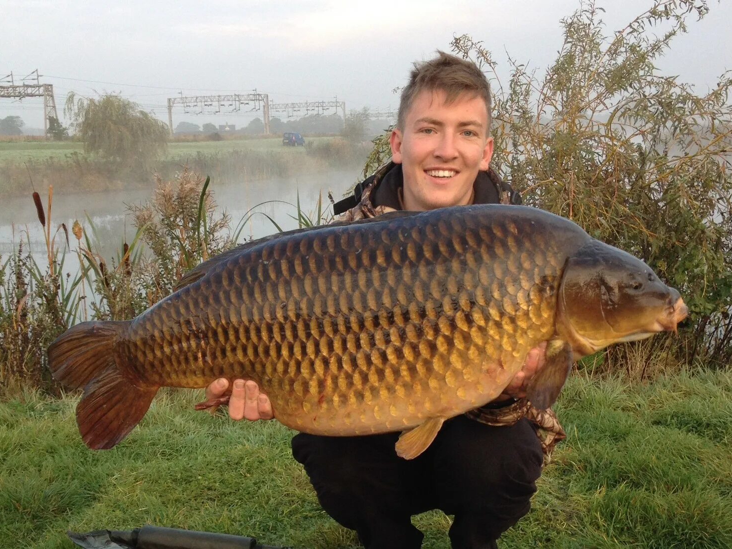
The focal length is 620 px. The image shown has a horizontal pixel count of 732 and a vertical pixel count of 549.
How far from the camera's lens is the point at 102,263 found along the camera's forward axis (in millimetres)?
3505

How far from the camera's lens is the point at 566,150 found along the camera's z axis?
3.31 meters

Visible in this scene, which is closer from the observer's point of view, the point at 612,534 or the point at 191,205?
the point at 612,534

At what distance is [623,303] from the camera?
1123 mm

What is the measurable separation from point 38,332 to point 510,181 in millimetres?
2786

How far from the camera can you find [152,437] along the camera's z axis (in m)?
2.59

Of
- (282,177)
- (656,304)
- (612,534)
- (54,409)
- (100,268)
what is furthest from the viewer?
(282,177)

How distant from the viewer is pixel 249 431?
2.62 m

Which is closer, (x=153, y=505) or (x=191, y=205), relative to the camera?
(x=153, y=505)

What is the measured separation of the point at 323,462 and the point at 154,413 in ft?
5.10

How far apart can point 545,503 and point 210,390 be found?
1.25 metres

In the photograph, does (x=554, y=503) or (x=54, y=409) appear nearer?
(x=554, y=503)

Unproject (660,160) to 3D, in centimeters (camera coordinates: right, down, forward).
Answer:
(156, -60, 328)

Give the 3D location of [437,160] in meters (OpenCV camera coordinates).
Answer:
(0.20, -0.32, 1.72)

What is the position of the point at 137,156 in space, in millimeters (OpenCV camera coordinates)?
(-3755, -1939, 10123)

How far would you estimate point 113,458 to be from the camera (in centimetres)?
242

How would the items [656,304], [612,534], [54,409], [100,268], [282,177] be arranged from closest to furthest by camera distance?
[656,304]
[612,534]
[54,409]
[100,268]
[282,177]

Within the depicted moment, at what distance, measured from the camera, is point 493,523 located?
4.85 feet

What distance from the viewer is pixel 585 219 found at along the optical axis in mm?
3223

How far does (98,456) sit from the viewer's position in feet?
8.01

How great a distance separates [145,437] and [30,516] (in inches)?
23.2

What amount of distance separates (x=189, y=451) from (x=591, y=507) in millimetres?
1531

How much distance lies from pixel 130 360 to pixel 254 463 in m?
1.14
